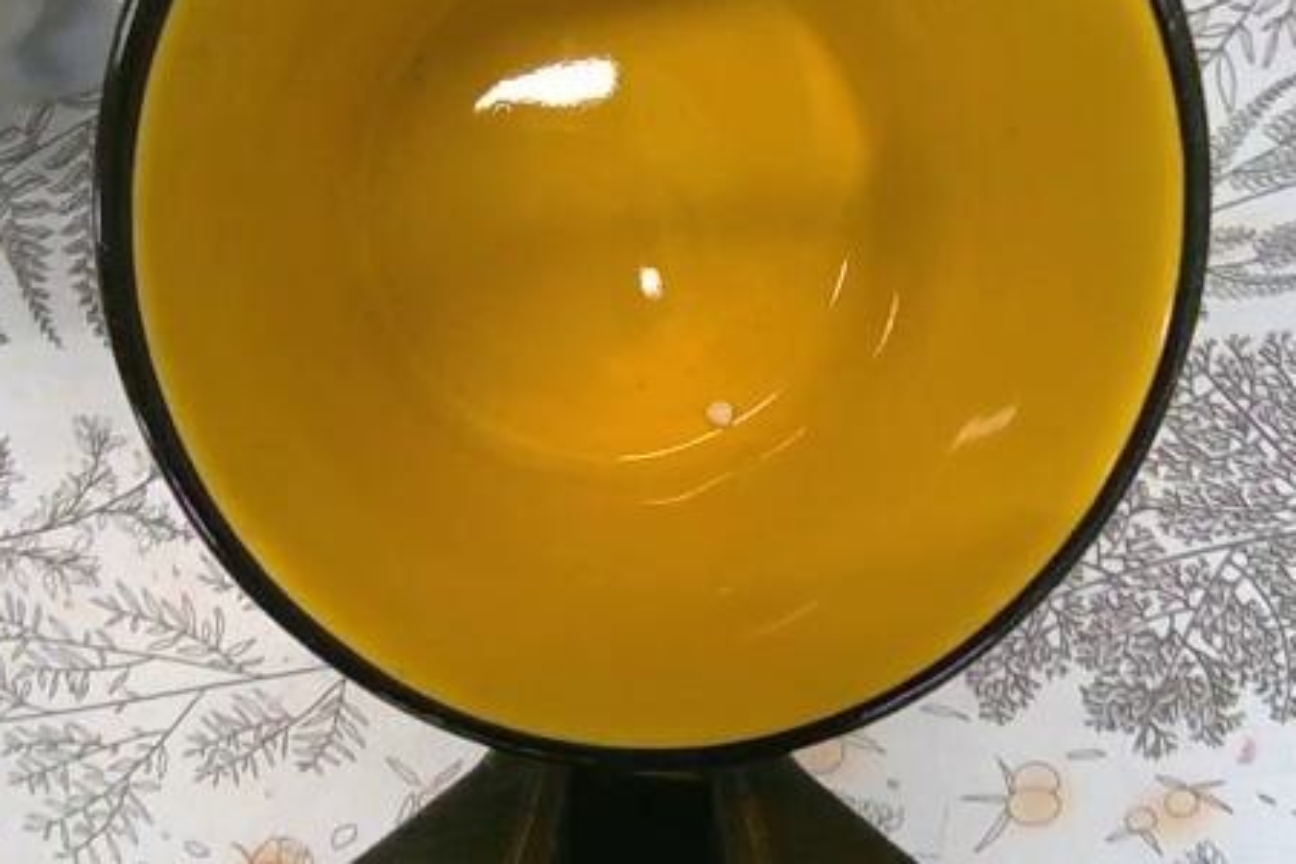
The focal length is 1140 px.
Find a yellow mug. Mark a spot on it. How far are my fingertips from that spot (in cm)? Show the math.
Where the fingertips would meet: pixel (647, 700), depth ~ 14.9 cm
Yellow mug: pixel (652, 260), depth ~ 16.1 cm
Ahead = object depth - fingertip depth = 16.1 - 14.9 = 1.2 cm
Right of the fingertips ~ 0.1 cm
Down from the fingertips ~ -6.1 cm
Distance = sqrt(ahead**2 + right**2 + down**2) = sqrt(1.2**2 + 0.1**2 + (-6.1)**2) = 6.2 cm
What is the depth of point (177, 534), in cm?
25.2
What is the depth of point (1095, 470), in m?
0.109
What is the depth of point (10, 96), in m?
0.208
